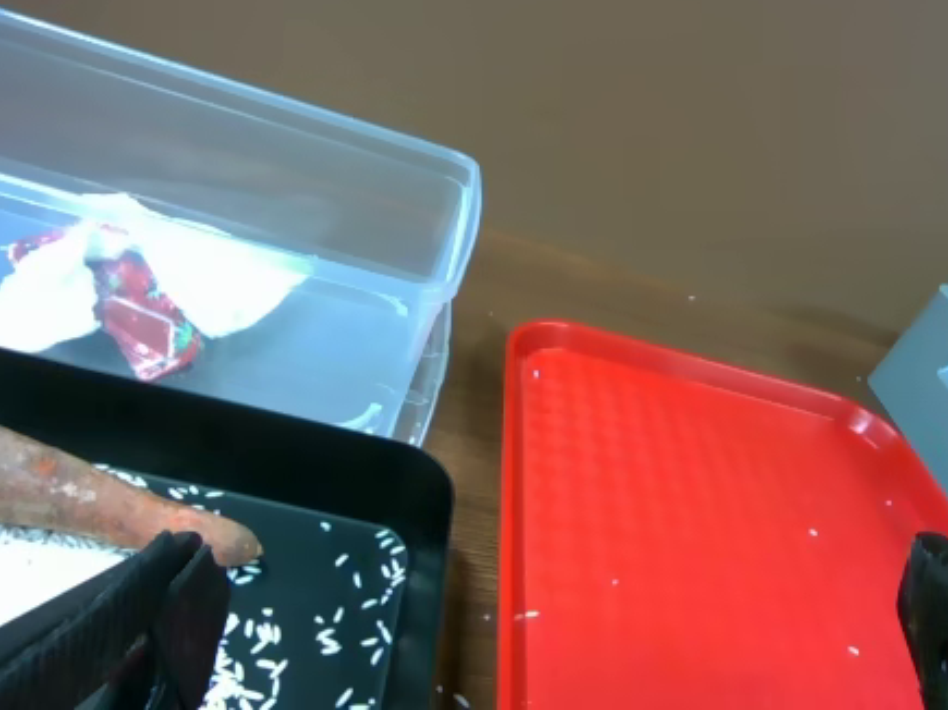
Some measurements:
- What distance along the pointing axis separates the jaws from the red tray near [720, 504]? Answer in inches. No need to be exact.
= 9
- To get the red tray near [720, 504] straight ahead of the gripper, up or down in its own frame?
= down
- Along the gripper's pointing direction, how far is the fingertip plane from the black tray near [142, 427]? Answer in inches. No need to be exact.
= 6
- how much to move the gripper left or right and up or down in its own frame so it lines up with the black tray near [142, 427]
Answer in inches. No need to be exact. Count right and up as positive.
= (-7, -4)
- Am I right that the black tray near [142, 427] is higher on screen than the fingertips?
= yes
